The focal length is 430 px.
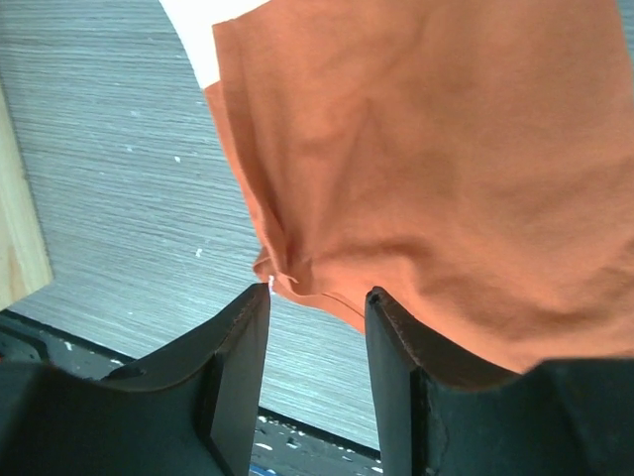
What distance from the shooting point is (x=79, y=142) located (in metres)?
0.264

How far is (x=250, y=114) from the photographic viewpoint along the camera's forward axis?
194 millimetres

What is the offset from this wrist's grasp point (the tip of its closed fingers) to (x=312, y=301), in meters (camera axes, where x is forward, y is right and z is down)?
(0.078, -0.001, 0.014)

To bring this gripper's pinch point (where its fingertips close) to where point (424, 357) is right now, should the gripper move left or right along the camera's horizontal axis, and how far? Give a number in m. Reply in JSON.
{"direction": "right", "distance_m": 0.022}

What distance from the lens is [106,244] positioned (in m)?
0.295

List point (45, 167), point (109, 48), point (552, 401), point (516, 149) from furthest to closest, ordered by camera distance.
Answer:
point (45, 167) → point (109, 48) → point (516, 149) → point (552, 401)

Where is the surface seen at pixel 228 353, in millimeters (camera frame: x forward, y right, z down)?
(87, -18, 24)

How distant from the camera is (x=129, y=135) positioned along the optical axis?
245mm

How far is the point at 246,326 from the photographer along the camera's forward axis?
0.342 feet

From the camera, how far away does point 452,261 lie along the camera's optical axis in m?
0.188

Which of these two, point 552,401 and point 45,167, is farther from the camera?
point 45,167

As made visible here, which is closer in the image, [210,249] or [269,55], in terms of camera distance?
[269,55]

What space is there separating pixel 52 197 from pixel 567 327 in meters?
0.321

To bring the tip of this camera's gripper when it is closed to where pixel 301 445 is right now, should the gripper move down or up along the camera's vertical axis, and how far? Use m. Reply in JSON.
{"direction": "down", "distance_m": 0.127}

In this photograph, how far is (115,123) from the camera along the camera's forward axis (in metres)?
0.246

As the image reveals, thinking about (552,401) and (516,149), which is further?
(516,149)

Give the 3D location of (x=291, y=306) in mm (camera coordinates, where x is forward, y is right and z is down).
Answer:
(249, -15, 40)

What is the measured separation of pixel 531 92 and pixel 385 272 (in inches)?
3.77

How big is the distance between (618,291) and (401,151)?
100 millimetres

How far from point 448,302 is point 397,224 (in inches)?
1.71

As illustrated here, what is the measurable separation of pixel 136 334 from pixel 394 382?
28.9 cm

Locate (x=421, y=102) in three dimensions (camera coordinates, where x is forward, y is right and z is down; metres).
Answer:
(0.168, 0.041, -0.053)

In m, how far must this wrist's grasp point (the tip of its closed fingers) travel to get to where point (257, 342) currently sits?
0.032

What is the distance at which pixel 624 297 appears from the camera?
0.530 feet

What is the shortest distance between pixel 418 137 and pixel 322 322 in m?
0.119

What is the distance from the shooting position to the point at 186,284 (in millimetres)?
278

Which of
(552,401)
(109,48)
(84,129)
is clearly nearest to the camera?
(552,401)
